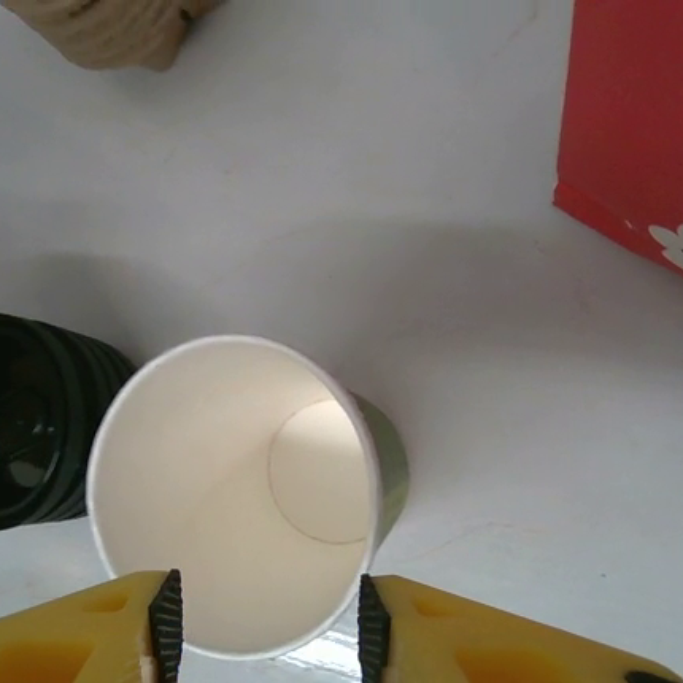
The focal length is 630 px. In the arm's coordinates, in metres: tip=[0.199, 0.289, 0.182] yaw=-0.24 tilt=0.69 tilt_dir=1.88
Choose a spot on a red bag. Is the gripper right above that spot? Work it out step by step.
Red bag: pixel (671, 127)
Where the gripper would land: (438, 506)
Error right in the image ~ 0.068 m
Error up in the image ~ 0.093 m
Image right, in the arm's axes = (cos(yaw), sin(yaw)) = (cos(-0.24), sin(-0.24)) = (0.971, -0.238)
Image up, in the arm's axes = (-sin(yaw), cos(yaw)) = (0.238, 0.971)
Move = error right * image right + error up * image up = 0.068 * (0.971, -0.238) + 0.093 * (0.238, 0.971) = (0.088, 0.074) m
New position = tip + move = (0.199, 0.289) + (0.088, 0.074) = (0.287, 0.363) m
Length of the move = sqrt(0.088**2 + 0.074**2) = 0.115 m
Lined up (within 0.02 m)? 0.115 >= 0.02, so no
